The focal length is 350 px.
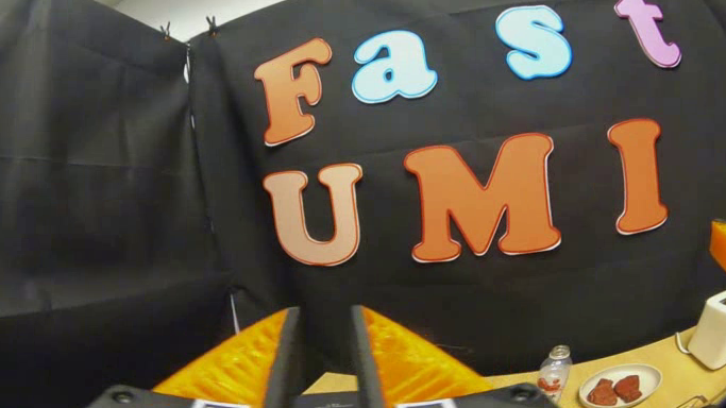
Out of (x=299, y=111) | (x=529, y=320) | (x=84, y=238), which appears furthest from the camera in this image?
(x=299, y=111)

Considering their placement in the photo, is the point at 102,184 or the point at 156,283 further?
the point at 156,283

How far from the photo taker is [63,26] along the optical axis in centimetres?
52.7

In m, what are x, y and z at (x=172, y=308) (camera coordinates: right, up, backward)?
(-0.556, -0.384, -0.873)

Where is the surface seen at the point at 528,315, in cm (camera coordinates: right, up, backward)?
(43.0, -33.6, -76.5)

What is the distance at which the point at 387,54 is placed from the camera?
0.893m

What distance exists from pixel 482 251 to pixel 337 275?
0.416 m

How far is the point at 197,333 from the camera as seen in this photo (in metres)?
0.948

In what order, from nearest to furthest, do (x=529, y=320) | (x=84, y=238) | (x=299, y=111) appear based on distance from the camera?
(x=84, y=238) < (x=529, y=320) < (x=299, y=111)

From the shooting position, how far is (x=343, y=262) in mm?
964

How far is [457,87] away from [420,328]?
74.2 centimetres

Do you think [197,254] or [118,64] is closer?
[118,64]

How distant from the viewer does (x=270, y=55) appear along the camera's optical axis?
1.050m

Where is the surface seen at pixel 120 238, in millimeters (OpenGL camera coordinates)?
(-640, -132, -744)

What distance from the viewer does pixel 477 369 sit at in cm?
81.6

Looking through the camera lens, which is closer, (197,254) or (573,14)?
(573,14)

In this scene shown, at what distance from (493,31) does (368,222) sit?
69.8 cm

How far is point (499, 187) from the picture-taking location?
0.789m

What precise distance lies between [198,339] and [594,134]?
1328 mm

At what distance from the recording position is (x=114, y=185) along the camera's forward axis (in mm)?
748

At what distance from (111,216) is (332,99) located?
29.22 inches

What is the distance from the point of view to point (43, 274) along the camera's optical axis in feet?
1.589

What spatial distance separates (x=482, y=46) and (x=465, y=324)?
2.770 ft
